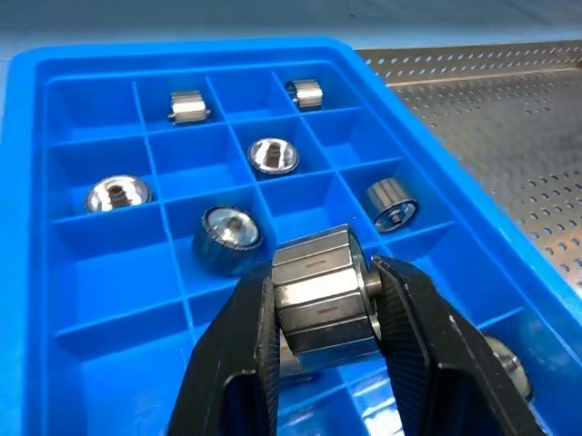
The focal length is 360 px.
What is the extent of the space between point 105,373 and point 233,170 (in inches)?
5.36

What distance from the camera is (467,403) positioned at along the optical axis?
0.059m

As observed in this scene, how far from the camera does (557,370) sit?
0.539 feet

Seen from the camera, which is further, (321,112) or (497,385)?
(321,112)

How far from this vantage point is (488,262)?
0.188 meters

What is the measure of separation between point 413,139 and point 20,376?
224mm

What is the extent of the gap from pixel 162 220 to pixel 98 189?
4.0 cm

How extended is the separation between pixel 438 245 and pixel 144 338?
0.173m

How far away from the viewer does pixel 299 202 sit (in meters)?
0.230

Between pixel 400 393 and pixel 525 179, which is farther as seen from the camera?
pixel 525 179

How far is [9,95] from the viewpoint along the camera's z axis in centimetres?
18.8

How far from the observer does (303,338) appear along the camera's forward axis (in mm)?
87

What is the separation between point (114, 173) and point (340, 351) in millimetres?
192

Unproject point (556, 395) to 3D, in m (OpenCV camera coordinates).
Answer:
(0.125, 0.082, 0.166)

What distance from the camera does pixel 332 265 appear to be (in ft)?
0.291

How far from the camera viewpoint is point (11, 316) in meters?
0.121

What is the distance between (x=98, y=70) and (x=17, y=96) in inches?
2.13

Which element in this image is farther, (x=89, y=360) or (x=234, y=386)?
(x=89, y=360)

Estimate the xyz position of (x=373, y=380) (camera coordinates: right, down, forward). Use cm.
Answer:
(4.0, 7.8, 17.2)

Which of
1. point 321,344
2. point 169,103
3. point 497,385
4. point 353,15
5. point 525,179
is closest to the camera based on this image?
point 497,385

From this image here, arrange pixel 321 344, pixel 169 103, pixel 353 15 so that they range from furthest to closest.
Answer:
1. pixel 353 15
2. pixel 169 103
3. pixel 321 344

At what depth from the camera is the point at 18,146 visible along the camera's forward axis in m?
0.167

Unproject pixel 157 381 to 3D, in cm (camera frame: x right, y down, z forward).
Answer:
(-6.1, 7.4, 16.3)
